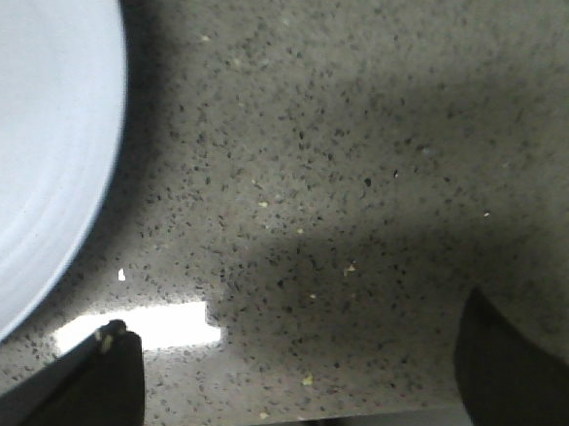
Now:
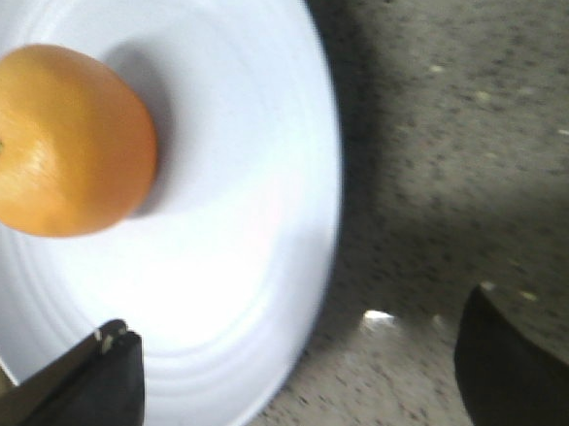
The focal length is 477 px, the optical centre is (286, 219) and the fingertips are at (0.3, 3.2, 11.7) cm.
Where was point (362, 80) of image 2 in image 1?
[146, 39]
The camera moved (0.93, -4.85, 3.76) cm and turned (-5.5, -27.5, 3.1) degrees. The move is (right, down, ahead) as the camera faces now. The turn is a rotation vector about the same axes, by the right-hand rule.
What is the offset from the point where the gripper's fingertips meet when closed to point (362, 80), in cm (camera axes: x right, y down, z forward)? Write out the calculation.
In image 1: (146, 39)
Lens distortion: small
Without the rotation = (146, 39) rotated by (5.5, 27.5, -3.1) degrees = (368, -8)
Disparity in y = -8 - 80 = -88 px
Pixels from centre = -8 - 219 = -227 px
Depth = (focal length × move down - pixels from centre × move ahead) / disparity = (477 × (-4.85) - (-227) × 3.76) / (-88) = (-2313.45 - (-853.52)) / (-88) = -1459.93 / (-88) = 16.6 cm
Right of the camera = (x - centre x) × depth / focal length = (362 - 286) × 16.6 / 477 = 2.6 cm
Down from the camera = (y - centre y) × depth / focal length = (80 - 219) × 16.6 / 477 = -4.8 cm
From the fingertips = (right, down, depth) - fingertips = (2.6, -4.8, 16.6) - (0.3, 3.2, 11.7) = (2.3, -8.0, 4.9) cm
Would closing now pinch that exact spot? no
